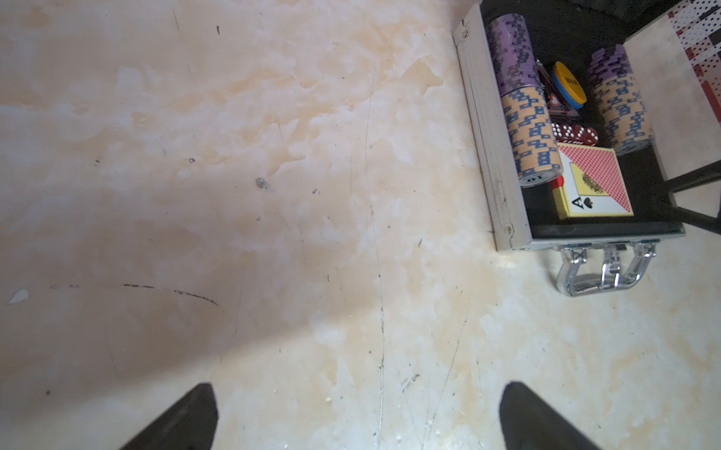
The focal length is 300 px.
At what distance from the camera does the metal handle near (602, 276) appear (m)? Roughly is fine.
Roughly 0.27m.

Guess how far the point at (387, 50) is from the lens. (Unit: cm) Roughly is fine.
Roughly 26cm.

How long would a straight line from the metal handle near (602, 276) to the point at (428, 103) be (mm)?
Roughly 211mm.

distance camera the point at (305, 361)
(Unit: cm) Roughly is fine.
Roughly 17cm.

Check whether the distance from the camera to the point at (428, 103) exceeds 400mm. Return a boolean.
False

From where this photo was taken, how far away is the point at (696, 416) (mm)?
Roughly 280mm.

